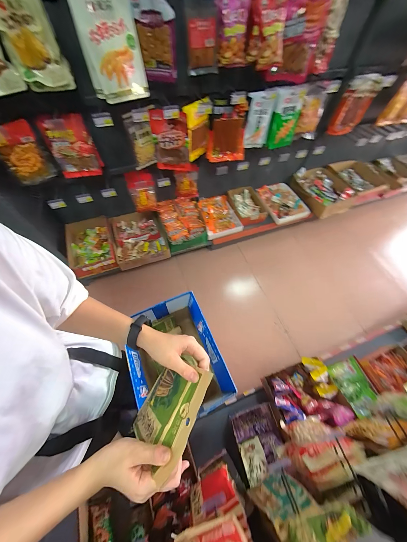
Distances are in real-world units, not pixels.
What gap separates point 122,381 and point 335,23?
5.085ft

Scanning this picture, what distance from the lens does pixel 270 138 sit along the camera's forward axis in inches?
43.27

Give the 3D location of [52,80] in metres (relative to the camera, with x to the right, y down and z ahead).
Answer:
(-0.504, -0.637, 0.683)

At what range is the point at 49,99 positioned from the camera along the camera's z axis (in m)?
0.829

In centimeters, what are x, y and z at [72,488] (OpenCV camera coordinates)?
(-16.5, 27.4, 25.7)

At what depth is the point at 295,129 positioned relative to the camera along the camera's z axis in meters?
1.170

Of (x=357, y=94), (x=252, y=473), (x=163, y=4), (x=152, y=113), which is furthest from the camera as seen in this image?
(x=357, y=94)

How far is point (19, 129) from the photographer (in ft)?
2.491

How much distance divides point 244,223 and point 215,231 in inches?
9.53

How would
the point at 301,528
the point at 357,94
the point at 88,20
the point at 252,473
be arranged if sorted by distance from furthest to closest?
the point at 357,94
the point at 252,473
the point at 88,20
the point at 301,528

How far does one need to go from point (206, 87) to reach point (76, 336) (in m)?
1.125

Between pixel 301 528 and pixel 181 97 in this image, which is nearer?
pixel 301 528

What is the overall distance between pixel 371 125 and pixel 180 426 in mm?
2036

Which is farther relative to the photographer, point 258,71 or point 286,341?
point 286,341

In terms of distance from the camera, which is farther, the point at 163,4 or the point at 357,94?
the point at 357,94

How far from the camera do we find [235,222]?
55.97 inches

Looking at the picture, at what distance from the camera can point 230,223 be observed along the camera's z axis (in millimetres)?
1438

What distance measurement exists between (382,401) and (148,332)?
1.011m

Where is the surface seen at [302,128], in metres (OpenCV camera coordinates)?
(0.559, -0.809, 1.151)

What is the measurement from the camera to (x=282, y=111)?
3.309 ft

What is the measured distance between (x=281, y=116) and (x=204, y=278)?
5.175 feet

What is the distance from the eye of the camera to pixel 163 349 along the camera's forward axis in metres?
0.340

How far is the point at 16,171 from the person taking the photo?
843mm
